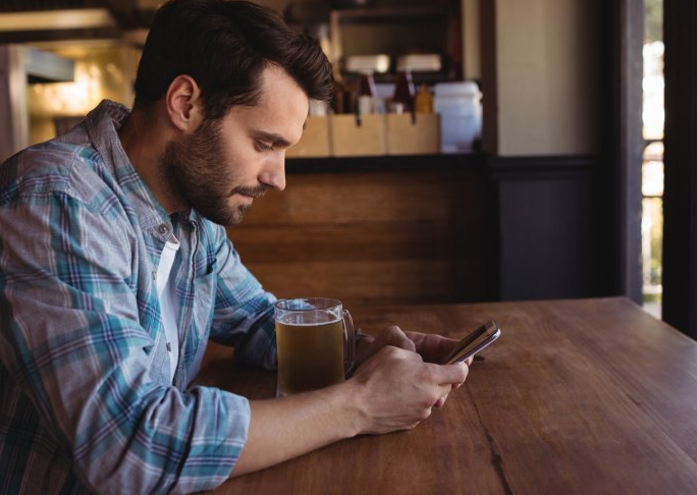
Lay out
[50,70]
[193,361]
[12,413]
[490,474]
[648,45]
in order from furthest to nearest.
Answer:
[50,70], [648,45], [193,361], [12,413], [490,474]

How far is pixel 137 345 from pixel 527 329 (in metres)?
0.74

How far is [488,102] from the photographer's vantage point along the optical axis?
108 inches

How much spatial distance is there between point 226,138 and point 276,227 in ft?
5.20

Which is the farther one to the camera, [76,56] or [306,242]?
[76,56]

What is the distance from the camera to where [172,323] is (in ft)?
3.93

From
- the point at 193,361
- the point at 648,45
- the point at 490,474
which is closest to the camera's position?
the point at 490,474

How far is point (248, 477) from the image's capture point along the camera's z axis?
2.70ft

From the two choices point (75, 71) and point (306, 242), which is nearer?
point (306, 242)

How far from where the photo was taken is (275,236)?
2.72 metres

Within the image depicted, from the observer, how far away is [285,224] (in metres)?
2.71

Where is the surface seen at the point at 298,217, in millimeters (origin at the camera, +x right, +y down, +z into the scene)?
(-180, -107, 2710)

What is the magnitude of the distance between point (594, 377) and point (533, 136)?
66.4 inches

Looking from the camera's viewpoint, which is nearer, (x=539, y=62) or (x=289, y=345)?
(x=289, y=345)

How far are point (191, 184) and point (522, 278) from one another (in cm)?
175

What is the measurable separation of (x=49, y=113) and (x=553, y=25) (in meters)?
3.89

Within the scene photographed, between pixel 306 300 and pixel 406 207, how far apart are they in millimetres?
1675

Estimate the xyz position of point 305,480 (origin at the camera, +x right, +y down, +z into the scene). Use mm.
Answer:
(-46, 245, 806)

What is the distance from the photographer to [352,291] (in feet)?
9.04

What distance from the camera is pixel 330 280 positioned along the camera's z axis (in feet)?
9.01

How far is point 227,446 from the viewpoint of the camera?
82 centimetres

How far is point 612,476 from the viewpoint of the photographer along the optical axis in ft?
2.57

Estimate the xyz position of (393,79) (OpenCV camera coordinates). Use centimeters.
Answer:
(33, -121, 548)
